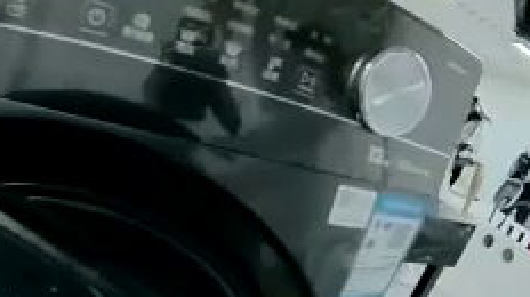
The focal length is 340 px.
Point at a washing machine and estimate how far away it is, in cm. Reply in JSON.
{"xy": [140, 67], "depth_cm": 19.0}
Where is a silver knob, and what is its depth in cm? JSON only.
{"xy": [394, 90], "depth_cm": 23.8}
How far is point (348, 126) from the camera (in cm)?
25.0
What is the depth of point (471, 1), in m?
4.214
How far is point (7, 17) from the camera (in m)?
0.155
